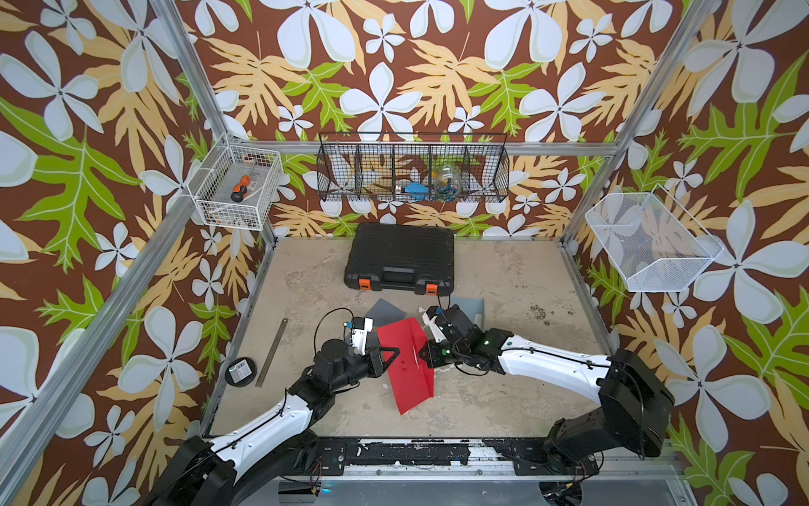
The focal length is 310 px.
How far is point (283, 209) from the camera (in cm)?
116.7
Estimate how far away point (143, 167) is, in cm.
64.8
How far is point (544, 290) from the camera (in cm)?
108.5
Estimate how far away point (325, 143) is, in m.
0.93
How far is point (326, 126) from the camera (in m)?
0.92
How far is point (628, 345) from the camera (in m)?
0.93
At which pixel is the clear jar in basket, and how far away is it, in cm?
(447, 180), 99.7 cm
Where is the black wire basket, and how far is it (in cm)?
(376, 166), 98.3 cm
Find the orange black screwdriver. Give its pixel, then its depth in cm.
(240, 191), 80.9 cm
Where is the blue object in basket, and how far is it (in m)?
(417, 192), 0.959 m
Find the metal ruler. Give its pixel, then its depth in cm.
(266, 365), 91.1 cm
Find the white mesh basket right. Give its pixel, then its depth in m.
(654, 244), 0.825 m
